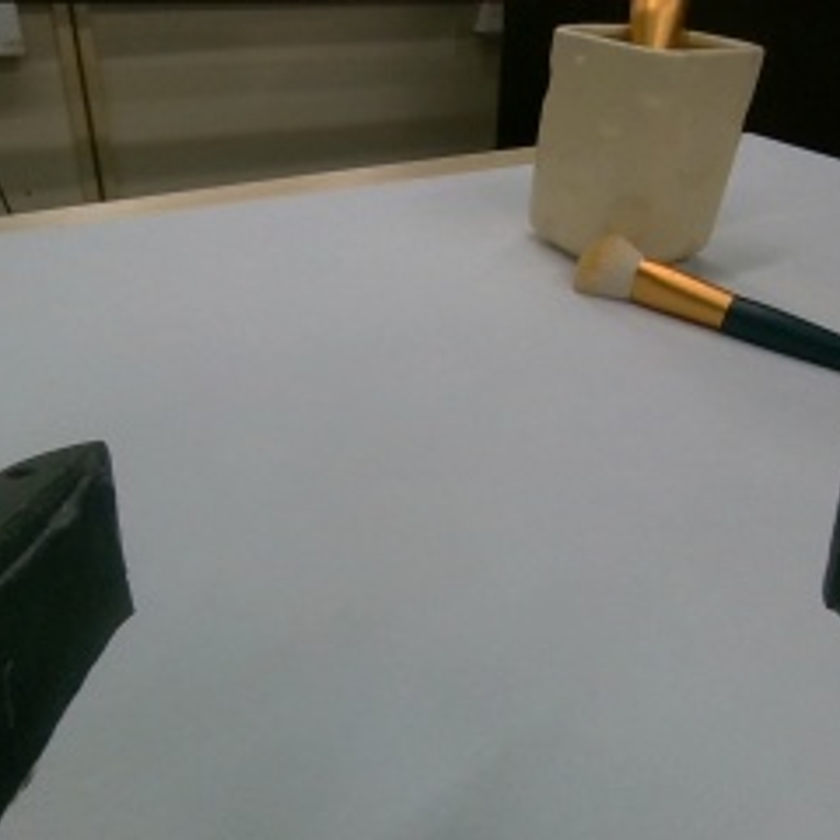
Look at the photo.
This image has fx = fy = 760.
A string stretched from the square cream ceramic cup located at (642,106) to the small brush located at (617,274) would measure 76 millimetres.
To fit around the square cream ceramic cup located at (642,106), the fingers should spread 99 millimetres.
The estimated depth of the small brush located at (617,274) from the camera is 366 millimetres.
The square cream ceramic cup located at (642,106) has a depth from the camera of 348 millimetres.
